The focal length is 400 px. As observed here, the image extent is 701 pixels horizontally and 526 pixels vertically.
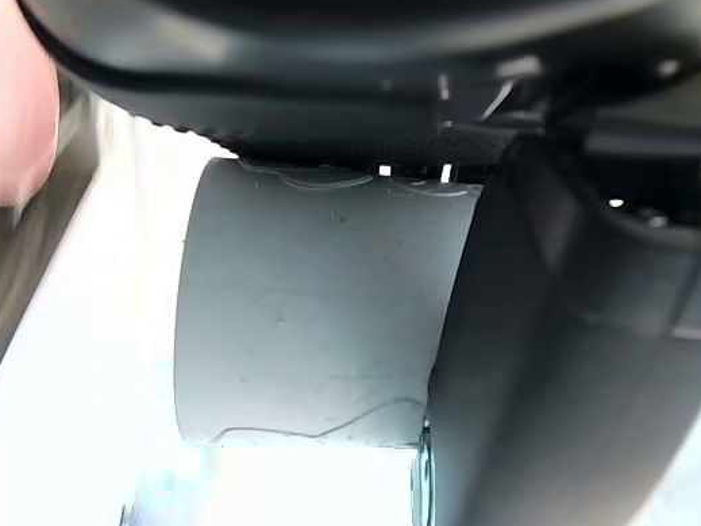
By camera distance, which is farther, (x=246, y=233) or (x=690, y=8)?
(x=246, y=233)

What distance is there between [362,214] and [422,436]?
0.151 feet

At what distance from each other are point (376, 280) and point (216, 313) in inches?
1.22

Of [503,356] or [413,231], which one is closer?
[503,356]

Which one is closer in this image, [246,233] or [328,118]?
[328,118]

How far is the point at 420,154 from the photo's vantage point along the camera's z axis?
7.3 centimetres

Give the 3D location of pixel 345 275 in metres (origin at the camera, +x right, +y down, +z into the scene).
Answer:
(-0.001, 0.002, 0.080)

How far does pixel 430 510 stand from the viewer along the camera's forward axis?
0.07 metres

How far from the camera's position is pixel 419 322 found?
0.08 m

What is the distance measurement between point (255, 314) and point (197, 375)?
16 mm

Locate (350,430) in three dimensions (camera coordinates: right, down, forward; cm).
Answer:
(0.0, 3.3, 7.9)

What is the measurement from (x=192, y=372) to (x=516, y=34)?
75 mm

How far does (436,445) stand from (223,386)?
0.04 metres

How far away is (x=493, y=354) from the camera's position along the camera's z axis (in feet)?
0.18

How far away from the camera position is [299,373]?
0.256ft

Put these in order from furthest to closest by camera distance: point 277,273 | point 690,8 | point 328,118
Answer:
1. point 277,273
2. point 328,118
3. point 690,8

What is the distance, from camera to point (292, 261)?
3.14 inches

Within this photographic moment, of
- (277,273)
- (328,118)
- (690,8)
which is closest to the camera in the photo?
(690,8)

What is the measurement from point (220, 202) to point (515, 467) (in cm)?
6.9

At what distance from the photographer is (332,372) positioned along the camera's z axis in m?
0.08

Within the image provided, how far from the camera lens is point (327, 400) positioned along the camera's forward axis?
7.8 cm

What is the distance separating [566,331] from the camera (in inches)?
1.75

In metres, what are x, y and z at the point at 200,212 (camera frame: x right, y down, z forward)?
(-0.029, -0.010, 0.081)
